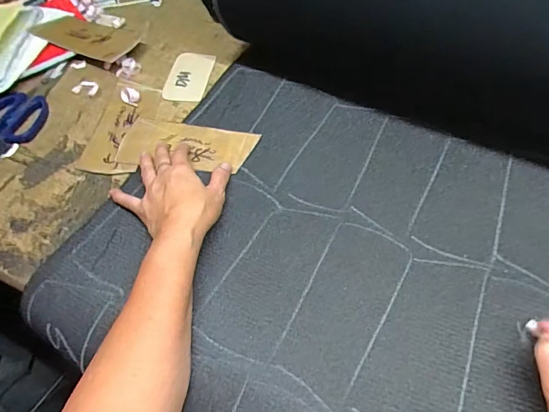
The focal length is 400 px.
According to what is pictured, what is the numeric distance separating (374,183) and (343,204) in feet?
0.149

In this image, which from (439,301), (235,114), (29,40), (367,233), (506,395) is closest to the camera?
(506,395)

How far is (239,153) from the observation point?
1.543 feet

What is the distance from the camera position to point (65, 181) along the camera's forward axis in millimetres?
455

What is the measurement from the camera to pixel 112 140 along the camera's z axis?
489 mm

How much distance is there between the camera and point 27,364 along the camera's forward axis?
554mm

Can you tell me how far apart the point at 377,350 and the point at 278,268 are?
116mm

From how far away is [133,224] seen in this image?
415 mm

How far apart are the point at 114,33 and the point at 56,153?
0.216 metres

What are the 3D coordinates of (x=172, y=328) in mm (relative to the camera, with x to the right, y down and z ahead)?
(-82, 98, 318)

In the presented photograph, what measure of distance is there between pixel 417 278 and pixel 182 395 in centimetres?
23.3

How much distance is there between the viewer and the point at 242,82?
53.8 centimetres

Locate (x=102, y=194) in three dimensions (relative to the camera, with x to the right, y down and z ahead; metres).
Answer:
(-0.192, -0.013, 0.442)

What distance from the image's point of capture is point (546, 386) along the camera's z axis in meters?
0.289

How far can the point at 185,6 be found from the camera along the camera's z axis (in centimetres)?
65.5

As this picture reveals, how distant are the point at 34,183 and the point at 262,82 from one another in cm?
30.7

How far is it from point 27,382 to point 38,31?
49.8 cm

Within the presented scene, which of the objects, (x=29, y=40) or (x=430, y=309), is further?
(x=29, y=40)

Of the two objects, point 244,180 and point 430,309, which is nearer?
point 430,309

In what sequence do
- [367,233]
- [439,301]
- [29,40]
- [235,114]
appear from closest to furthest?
[439,301]
[367,233]
[235,114]
[29,40]

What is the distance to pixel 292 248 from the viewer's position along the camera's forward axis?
0.402m

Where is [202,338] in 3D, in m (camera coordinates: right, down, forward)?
(-0.064, 0.118, 0.351)

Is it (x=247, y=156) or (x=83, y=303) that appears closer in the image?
(x=83, y=303)
